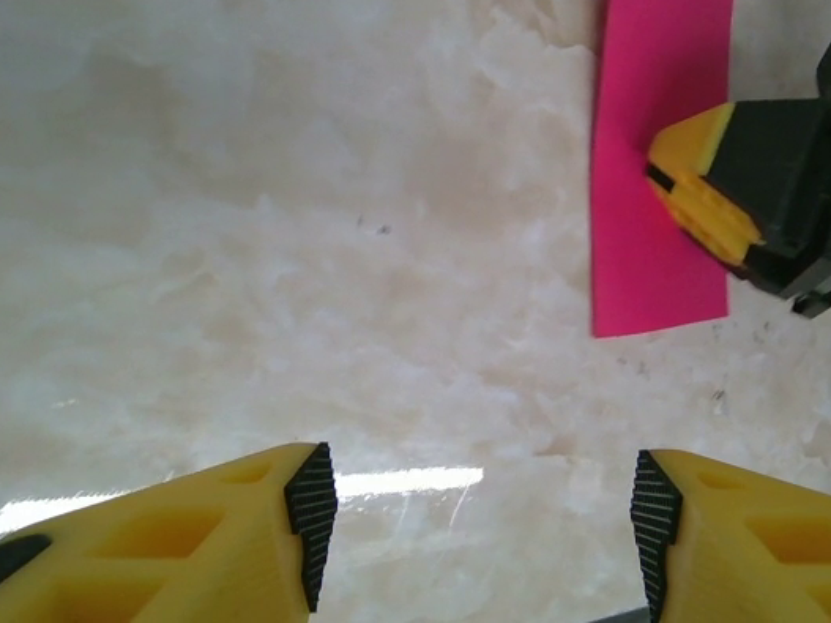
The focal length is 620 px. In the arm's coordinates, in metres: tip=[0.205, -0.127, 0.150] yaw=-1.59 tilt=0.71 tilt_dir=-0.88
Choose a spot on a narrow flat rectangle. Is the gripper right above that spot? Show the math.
Narrow flat rectangle: pixel (656, 103)
Spot straight below the gripper: (261, 341)
Offset right in the picture: about 0.183 m
Offset up in the picture: about 0.102 m
Picture right, in the arm's axes = (cos(yaw), sin(yaw)) = (cos(-1.59), sin(-1.59)) = (-0.019, -1.000)
Picture up, in the arm's axes = (-sin(yaw), cos(yaw)) = (1.000, -0.019)
Move = offset right * picture right + offset up * picture up = 0.183 * (-0.019, -1.000) + 0.102 * (1.000, -0.019) = (0.099, -0.185) m
Goal = tip + move = (0.205, -0.127) + (0.099, -0.185) = (0.304, -0.312) m
Distance to move = sqrt(0.099^2 + (-0.185)^2) = 0.210 m
Lined up (within 0.02 m)? 0.210 >= 0.02, so no
